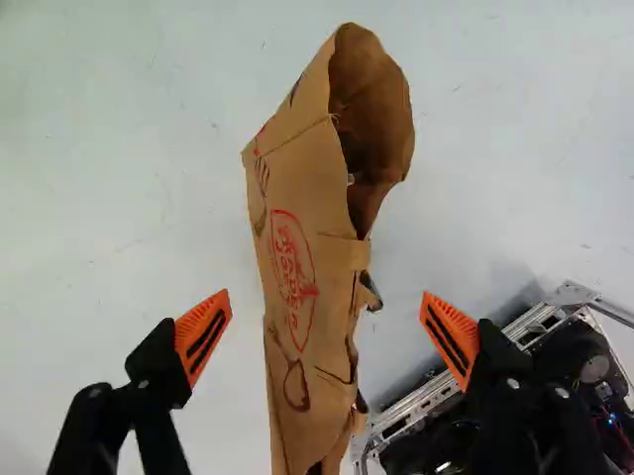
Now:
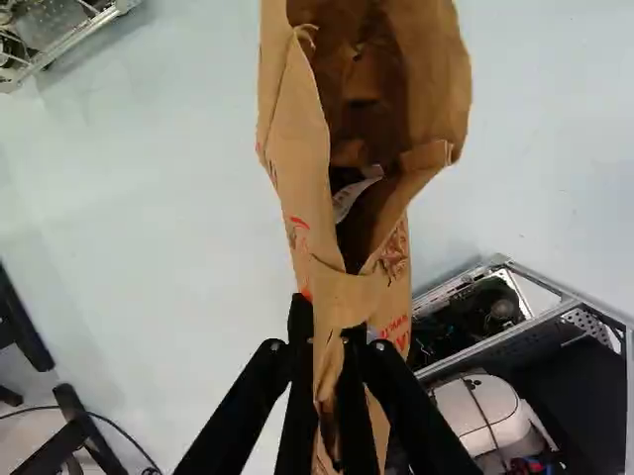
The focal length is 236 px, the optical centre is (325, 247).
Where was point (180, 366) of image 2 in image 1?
out of view
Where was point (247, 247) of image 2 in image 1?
hidden
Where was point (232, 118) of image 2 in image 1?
[139, 142]
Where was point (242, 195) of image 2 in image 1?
[180, 255]
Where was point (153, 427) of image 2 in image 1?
out of view
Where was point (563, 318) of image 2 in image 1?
out of view
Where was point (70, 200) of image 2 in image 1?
out of view
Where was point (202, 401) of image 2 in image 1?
out of view
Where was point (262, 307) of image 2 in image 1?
[243, 400]
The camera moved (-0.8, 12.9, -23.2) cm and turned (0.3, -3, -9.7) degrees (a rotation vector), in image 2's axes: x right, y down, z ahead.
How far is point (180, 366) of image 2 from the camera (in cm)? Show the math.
Same point in image 1: out of view, so can't triangulate
Estimated depth: about 89.3 cm
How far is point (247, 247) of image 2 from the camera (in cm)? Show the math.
Same point in image 1: hidden, so can't triangulate
Estimated depth: about 75.2 cm
